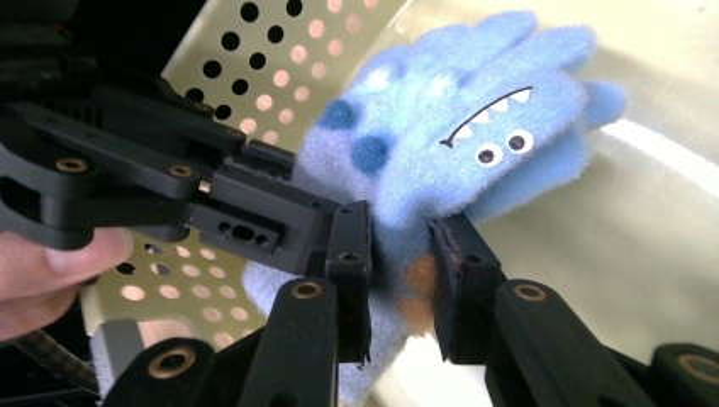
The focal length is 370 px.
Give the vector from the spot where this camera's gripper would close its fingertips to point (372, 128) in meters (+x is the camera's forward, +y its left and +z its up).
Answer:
(0.009, 0.004, 0.031)

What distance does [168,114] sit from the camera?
128 mm

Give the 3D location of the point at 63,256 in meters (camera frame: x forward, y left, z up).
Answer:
(0.095, 0.077, -0.014)

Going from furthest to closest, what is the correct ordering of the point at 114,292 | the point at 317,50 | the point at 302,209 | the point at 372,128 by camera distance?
the point at 317,50 > the point at 114,292 > the point at 372,128 > the point at 302,209

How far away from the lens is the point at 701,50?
127 millimetres

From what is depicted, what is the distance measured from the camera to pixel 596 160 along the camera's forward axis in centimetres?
13.7

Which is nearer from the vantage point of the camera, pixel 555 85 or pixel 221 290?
pixel 555 85

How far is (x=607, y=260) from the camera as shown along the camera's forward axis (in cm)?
12.7

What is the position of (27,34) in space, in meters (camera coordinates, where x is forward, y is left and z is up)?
(0.113, 0.102, 0.052)

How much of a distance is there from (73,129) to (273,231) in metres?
0.056

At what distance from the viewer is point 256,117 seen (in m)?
0.195

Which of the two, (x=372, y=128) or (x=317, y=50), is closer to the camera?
(x=372, y=128)

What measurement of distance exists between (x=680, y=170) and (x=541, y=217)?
0.045 meters

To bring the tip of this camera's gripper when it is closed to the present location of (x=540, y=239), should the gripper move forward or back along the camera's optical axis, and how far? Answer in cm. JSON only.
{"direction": "forward", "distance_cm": 2.9}

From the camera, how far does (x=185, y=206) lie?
0.311ft

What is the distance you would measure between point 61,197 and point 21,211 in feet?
0.043

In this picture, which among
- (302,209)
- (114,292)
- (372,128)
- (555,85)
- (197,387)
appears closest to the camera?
(197,387)

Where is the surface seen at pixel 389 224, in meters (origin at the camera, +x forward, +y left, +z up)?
(0.087, -0.007, -0.005)

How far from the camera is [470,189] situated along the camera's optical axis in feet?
0.263

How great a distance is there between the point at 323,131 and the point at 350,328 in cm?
6.9

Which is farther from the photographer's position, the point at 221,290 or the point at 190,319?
the point at 221,290

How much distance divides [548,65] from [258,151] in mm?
89

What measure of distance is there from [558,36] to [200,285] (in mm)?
182

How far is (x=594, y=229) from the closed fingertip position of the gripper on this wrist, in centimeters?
7.8

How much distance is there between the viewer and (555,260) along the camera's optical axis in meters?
0.136

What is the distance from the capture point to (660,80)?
131 millimetres

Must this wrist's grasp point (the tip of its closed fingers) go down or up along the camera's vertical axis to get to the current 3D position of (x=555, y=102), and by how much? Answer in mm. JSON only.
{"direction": "up", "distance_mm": 27}
